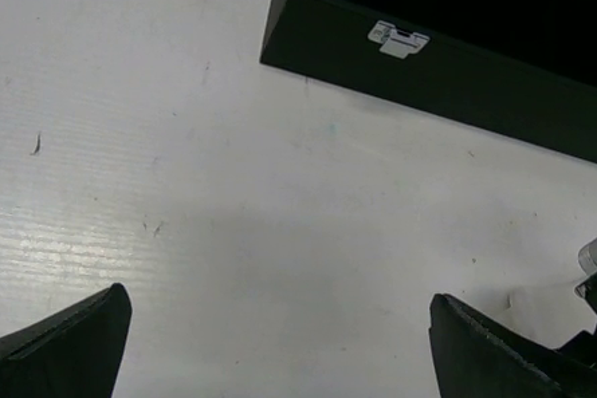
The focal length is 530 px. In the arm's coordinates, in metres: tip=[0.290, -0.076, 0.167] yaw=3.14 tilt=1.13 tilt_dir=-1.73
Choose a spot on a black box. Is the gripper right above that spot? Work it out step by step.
Black box: at (517, 28)
Where the gripper would land: (202, 329)
Gap right in the image ≈ 0.191 m
Gap up in the image ≈ 0.198 m
Image right, in the arm's axes = (cos(yaw), sin(yaw)) = (cos(3.14), sin(3.14)) = (-1.000, 0.002)
Image up, in the arm's axes = (-sin(yaw), cos(yaw)) = (-0.002, -1.000)
Move = gap right × image right + gap up × image up = 0.191 × (-1.000, 0.002) + 0.198 × (-0.002, -1.000) = (-0.191, -0.198) m
Target = tip + move = (0.290, -0.076) + (-0.191, -0.198) = (0.099, -0.274) m
Length of the move = √((-0.191)² + (-0.198)²) = 0.275 m
Lined up (within 0.02 m)? 0.275 ≥ 0.02, so no
